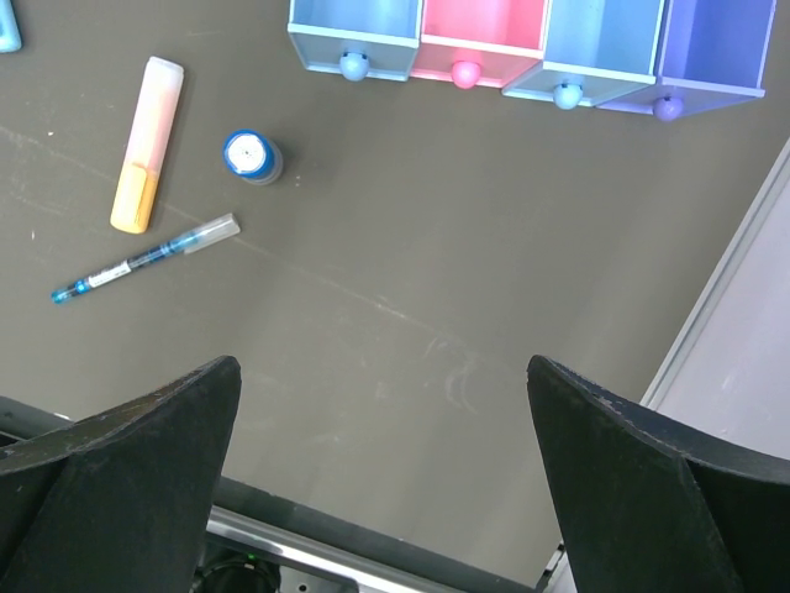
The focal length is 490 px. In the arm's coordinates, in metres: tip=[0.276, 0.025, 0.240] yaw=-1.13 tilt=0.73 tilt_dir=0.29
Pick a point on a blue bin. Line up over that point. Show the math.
Blue bin: pixel (358, 40)
Going straight down, the gripper lands at: (346, 283)
Error right in the picture: about 0.002 m
Error up in the picture: about 0.145 m
Picture right, in the arm's axes = (cos(yaw), sin(yaw)) = (cos(-1.13), sin(-1.13)) = (0.427, -0.904)
Picture up, in the arm's axes = (-sin(yaw), cos(yaw)) = (0.904, 0.427)
Move = error right * picture right + error up * picture up = 0.002 * (0.427, -0.904) + 0.145 * (0.904, 0.427) = (0.132, 0.060) m
Goal = tip + move = (0.276, 0.025) + (0.132, 0.060) = (0.408, 0.085) m
Distance to move = sqrt(0.132^2 + 0.060^2) = 0.145 m
Already lined up (within 0.02 m)? 0.145 >= 0.02, so no
